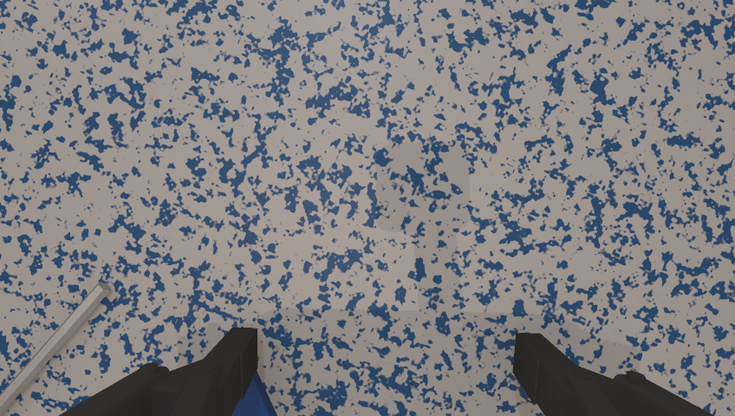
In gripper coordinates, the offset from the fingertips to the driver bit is 4.6 in to the left, 0.1 in up and 0.0 in forward.
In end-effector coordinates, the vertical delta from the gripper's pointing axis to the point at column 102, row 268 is 1.1 in up.
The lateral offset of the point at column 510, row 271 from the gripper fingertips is 1.8 in to the right.
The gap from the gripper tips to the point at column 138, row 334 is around 3.5 in.
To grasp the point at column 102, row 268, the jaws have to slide left.
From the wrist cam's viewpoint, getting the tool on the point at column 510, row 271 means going up.
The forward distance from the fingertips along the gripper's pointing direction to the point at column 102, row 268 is 0.4 in.
